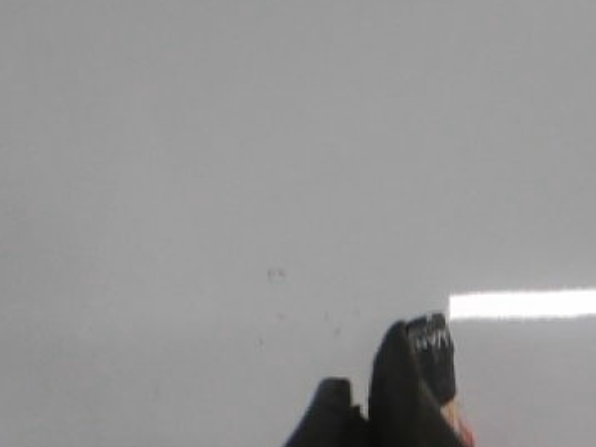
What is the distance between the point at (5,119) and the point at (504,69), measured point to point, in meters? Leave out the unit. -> 0.25
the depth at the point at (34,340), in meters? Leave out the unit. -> 0.42
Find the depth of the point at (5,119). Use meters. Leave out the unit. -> 0.44
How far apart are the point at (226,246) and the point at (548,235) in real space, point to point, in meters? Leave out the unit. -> 0.16
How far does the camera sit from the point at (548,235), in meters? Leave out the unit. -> 0.40
